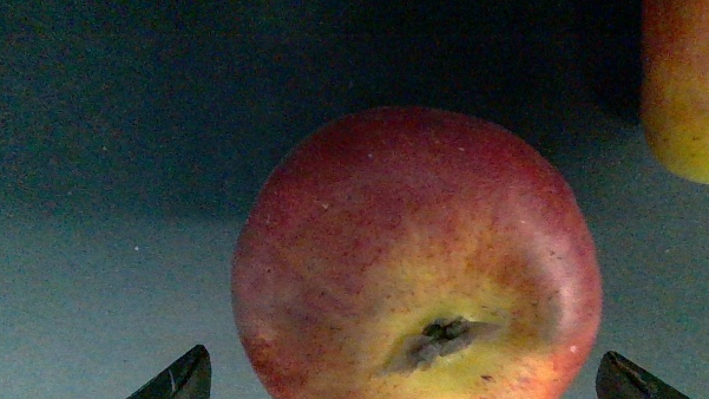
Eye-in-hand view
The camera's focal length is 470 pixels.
[request] Move the jaws to point at the apple at pixel x=418, y=286: how far each way? Reply in plain English.
[reply] Just 0.001m to the right and 0.028m up.
[request] Robot, how far forward along the gripper's axis is the red-and-yellow elongated fruit at pixel x=693, y=78 from your fingertips? Reply in plain English.
[reply] About 0.033m, forward only.
[request] Move the end effector until it points at the red-and-yellow elongated fruit at pixel x=693, y=78 — how far in each direction, sideways and vertical? Reply in plain English.
[reply] 0.064m to the right and 0.053m up, then it's aligned.
[request] Tell me the distance from the viewpoint to the apple at pixel x=418, y=286. Reply in plain English.
[reply] Approximately 0.076m.
